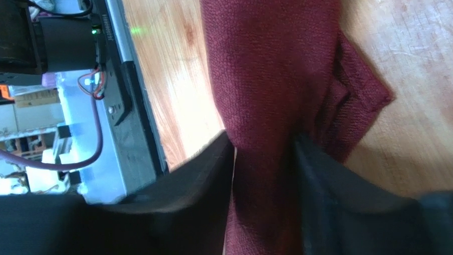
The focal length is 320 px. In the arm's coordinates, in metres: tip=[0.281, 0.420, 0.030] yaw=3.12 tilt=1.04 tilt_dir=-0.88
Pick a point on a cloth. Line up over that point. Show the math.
Cloth: pixel (268, 32)
Spot straight below the gripper: (290, 129)
Gap right in the image ≈ 0.021 m, after correcting for the viewing angle (in raw pixels, the point is left of the landing spot)
Gap up in the image ≈ 0.046 m
Image right, in the arm's axes = (cos(yaw), sin(yaw)) = (cos(3.12), sin(3.12)) = (-1.000, 0.022)
Image up, in the arm's axes = (-sin(yaw), cos(yaw)) = (-0.022, -1.000)
Move = gap right × image right + gap up × image up = 0.021 × (-1.000, 0.022) + 0.046 × (-0.022, -1.000) = (-0.022, -0.046) m
Target = tip + move = (0.281, 0.420) + (-0.022, -0.046) = (0.259, 0.374) m
Length of the move = √((-0.022)² + (-0.046)²) = 0.051 m
Lined up to begin with (within 0.02 m)? 0.051 ≥ 0.02, so no
